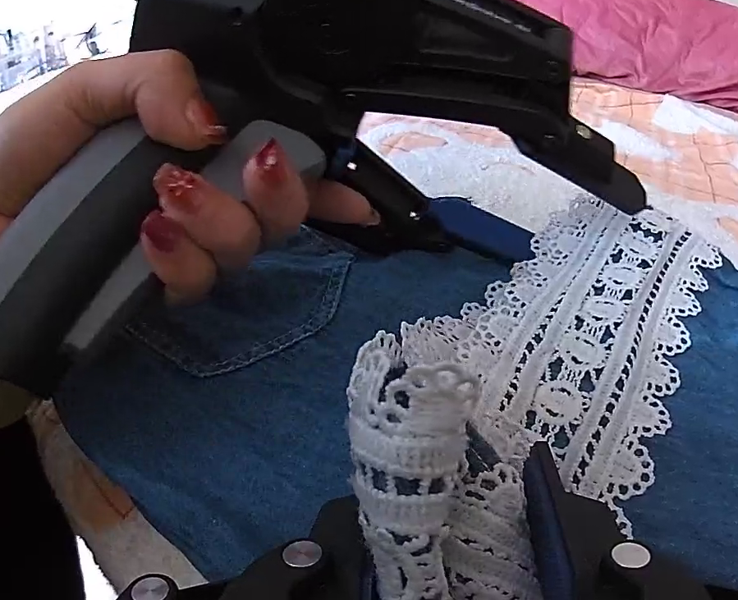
(1) What's the straight distance from the spot at (x=173, y=80) over to the spot at (x=409, y=130)?
[1] 13.7 in
[2] 6.9 in
[3] 19.4 in
[4] 9.7 in
Solution: [1] 13.7 in
(2) What's the straight distance from the spot at (x=545, y=118) over to the spot at (x=125, y=538)?
[1] 13.5 in
[2] 4.3 in
[3] 23.9 in
[4] 7.6 in
Solution: [4] 7.6 in
(3) What's the straight distance from the spot at (x=285, y=22) over to the spot at (x=700, y=32)?
[1] 56.3 in
[2] 33.4 in
Solution: [2] 33.4 in
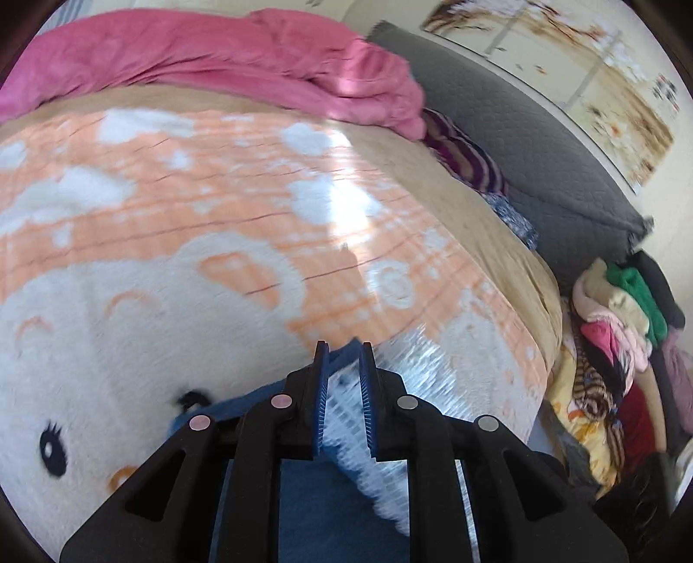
(4) What's the straight distance from the grey headboard located at (x=533, y=143) over to the spot at (x=122, y=231)?
[1] 106.9 in
[2] 58.3 in
Solution: [2] 58.3 in
(5) What's the straight distance from the spot at (x=268, y=271) over to the spot at (x=470, y=128)?
[1] 17.3 in
[2] 54.4 in
[3] 37.2 in
[4] 25.4 in
Solution: [2] 54.4 in
(6) What's the straight distance from the spot at (x=522, y=382) over to the spot at (x=391, y=106)?
[1] 7.4 in
[2] 73.4 in
[3] 15.9 in
[4] 34.1 in
Solution: [4] 34.1 in
